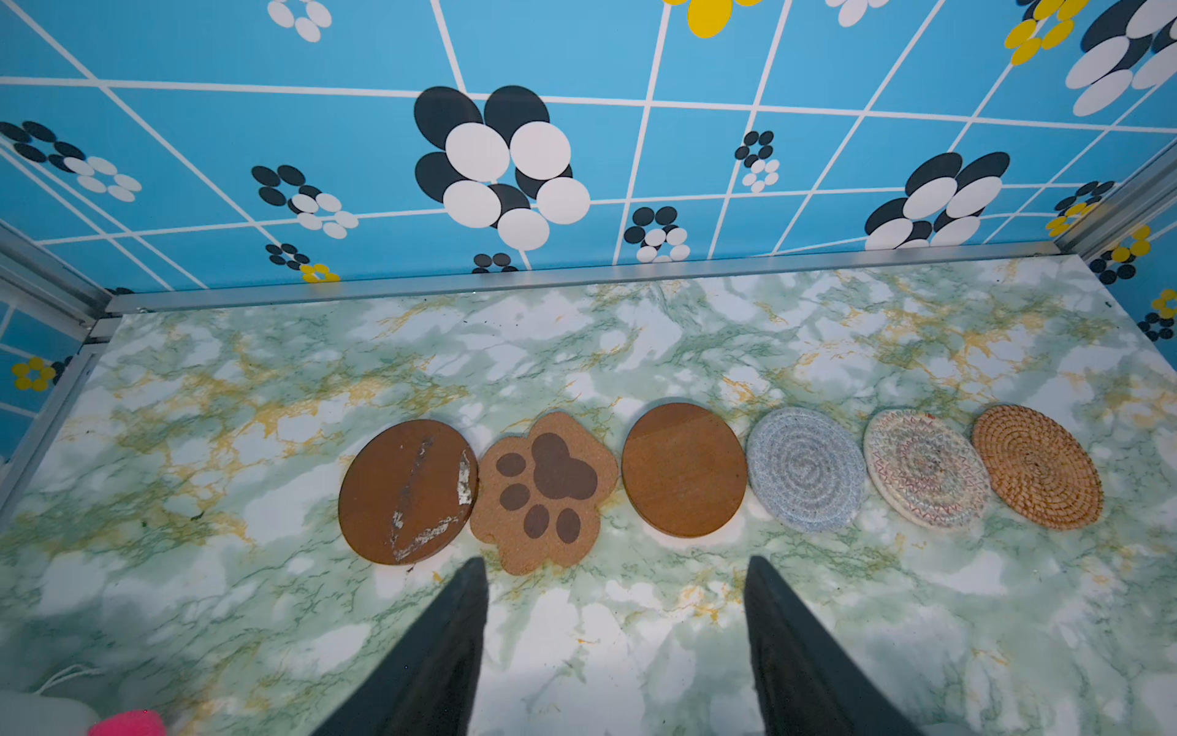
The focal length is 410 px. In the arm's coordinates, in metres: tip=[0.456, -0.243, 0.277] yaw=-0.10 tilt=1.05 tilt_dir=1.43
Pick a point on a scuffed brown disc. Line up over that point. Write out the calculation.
Scuffed brown disc: at (411, 481)
Where the gripper would land: (584, 616)
Gap right in the image ≈ -0.151 m
Gap up in the image ≈ 0.091 m
Image right, in the arm's axes = (cos(yaw), sin(yaw)) = (cos(-0.10), sin(-0.10)) = (0.995, -0.100)
Image up, in the arm's axes = (-sin(yaw), cos(yaw)) = (0.100, 0.995)
Move = gap right * image right + gap up * image up = -0.151 * (0.995, -0.100) + 0.091 * (0.100, 0.995) = (-0.141, 0.106) m
Target = tip + move = (0.456, -0.243) + (-0.141, 0.106) = (0.315, -0.137) m
Length of the move = sqrt((-0.141)^2 + 0.106^2) = 0.176 m
Lined up to begin with (within 0.02 m)? 0.176 >= 0.02, so no
